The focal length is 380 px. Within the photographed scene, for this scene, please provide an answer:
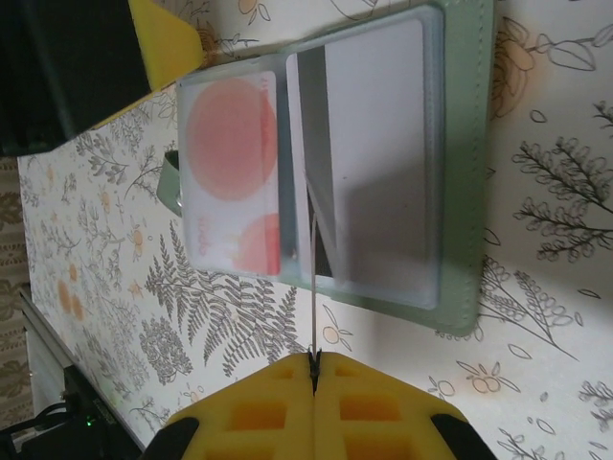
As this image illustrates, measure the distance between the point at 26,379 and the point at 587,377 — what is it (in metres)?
0.77

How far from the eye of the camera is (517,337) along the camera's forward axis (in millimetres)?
115

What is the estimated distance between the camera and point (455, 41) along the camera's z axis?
11.2cm

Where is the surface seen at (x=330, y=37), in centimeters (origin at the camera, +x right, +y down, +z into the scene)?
(0.8, -6.7, 13.0)

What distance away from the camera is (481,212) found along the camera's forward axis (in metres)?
0.11

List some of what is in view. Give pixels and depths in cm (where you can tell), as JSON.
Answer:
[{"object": "thin card", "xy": [313, 287]}, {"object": "open card holder", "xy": [462, 192], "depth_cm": 11.6}, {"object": "red card", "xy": [230, 182], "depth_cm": 16.7}, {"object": "bench", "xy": [536, 316], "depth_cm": 11.1}]

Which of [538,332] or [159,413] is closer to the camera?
[538,332]

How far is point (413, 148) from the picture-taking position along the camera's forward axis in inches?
4.61

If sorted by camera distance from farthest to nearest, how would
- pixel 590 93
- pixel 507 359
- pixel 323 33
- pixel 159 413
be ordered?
pixel 159 413, pixel 323 33, pixel 507 359, pixel 590 93

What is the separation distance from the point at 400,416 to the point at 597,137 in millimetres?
87

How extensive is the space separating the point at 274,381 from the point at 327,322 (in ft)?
0.31

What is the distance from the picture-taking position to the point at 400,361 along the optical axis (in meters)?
0.14

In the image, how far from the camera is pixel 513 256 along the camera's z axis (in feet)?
0.37

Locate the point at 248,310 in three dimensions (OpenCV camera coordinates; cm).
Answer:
(-3.3, 4.4, 20.2)

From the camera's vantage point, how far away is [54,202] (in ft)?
1.30

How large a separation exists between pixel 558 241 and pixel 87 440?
428mm

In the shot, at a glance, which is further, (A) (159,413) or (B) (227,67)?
(A) (159,413)

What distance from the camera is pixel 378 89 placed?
12.0 cm
